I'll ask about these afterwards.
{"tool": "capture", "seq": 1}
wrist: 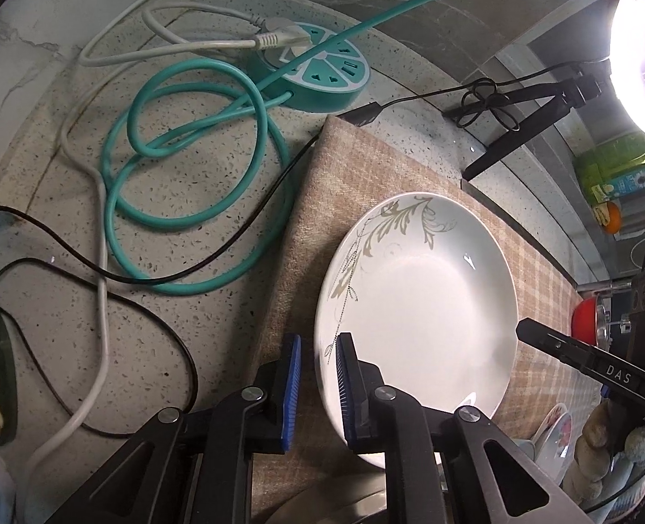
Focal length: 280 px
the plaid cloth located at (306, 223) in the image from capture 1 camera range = 6 inches
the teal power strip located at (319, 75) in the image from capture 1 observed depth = 8 inches
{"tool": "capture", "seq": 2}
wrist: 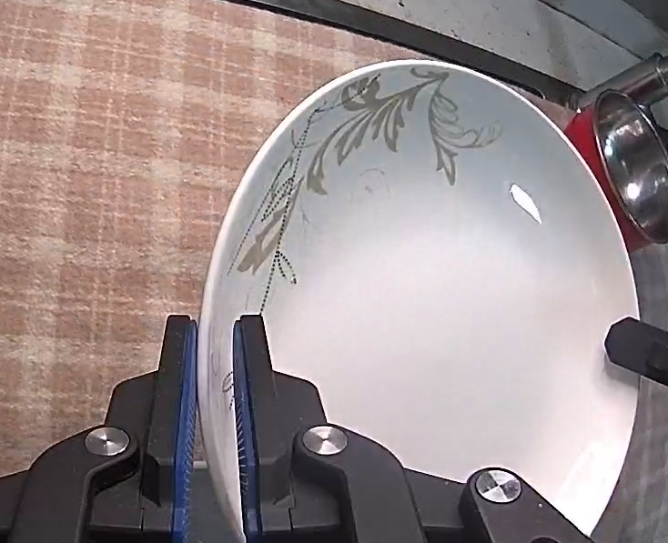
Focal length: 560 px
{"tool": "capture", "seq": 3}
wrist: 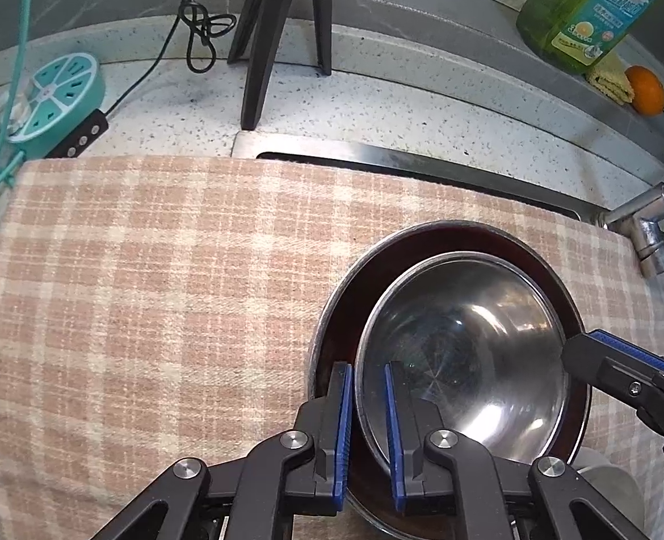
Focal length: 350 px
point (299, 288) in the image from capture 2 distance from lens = 6 inches
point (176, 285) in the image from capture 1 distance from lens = 6 inches
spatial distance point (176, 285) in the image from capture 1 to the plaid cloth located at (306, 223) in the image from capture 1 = 3 inches
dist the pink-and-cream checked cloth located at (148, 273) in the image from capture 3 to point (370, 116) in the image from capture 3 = 9 inches
